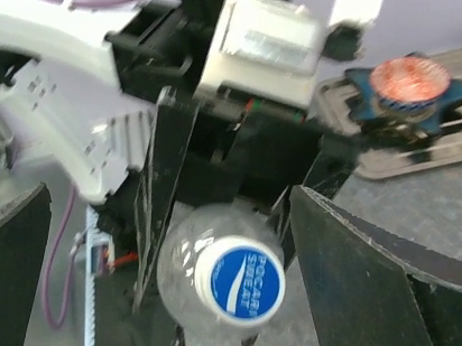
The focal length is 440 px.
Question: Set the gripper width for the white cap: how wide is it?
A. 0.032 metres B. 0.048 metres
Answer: A

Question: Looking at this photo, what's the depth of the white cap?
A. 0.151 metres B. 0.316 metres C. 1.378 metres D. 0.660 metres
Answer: A

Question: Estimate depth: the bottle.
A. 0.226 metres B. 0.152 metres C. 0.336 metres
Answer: B

